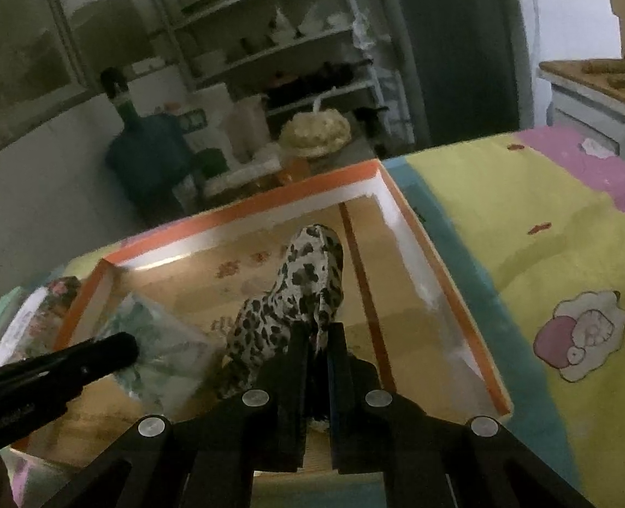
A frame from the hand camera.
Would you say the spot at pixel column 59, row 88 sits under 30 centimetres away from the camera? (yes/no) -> no
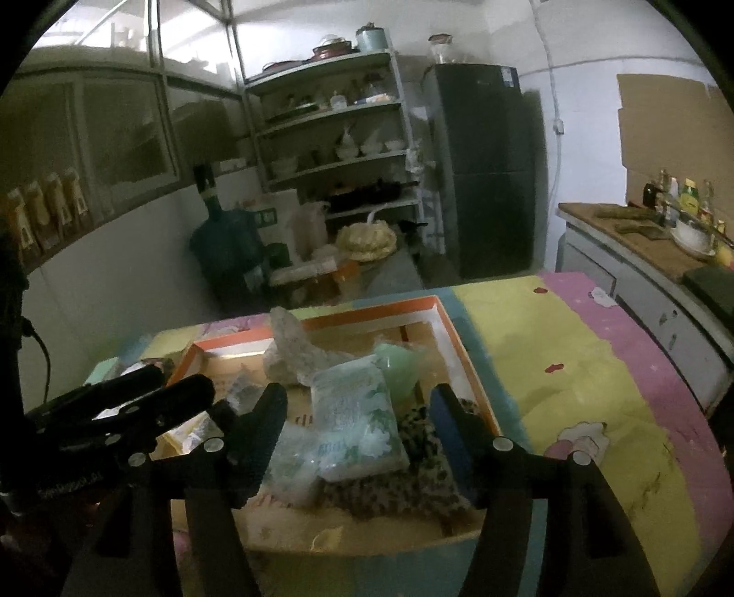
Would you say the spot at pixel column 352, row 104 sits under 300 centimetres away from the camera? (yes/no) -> yes
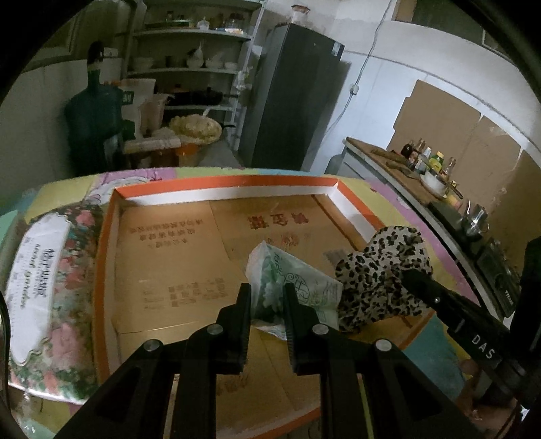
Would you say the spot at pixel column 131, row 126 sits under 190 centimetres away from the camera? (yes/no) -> yes
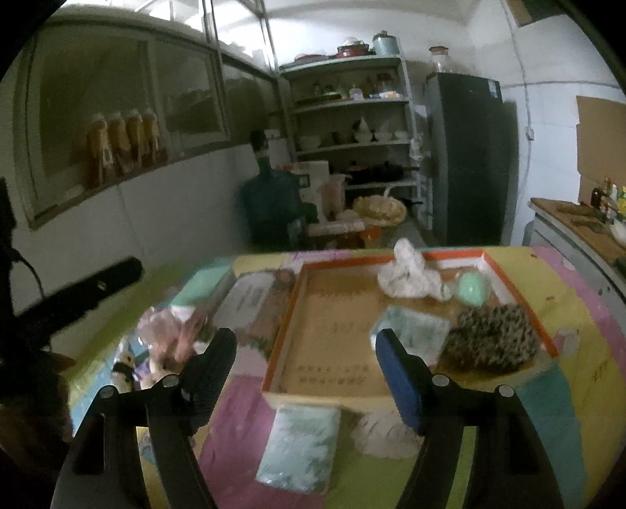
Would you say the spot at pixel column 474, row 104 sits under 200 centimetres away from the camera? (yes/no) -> yes
